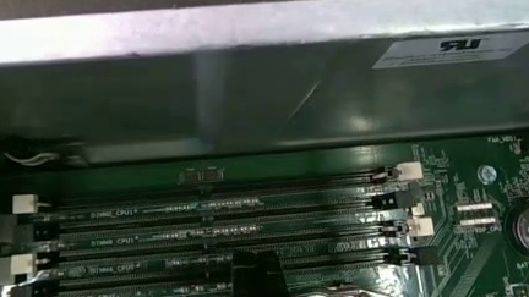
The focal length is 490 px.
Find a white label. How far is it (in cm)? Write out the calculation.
Position in the image: (479, 47)
Edges: (382, 55), (525, 44)
Size in the image = √((525 − 382)² + (55 − 44)²) = 143 px
True size ≈ 3.0 cm
Depth = focal length × true size ÷ size in the image = 490 × 3.0 ÷ 143 = 10.3 cm
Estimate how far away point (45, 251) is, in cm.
17.6
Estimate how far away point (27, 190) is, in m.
0.19
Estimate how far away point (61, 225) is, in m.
0.18
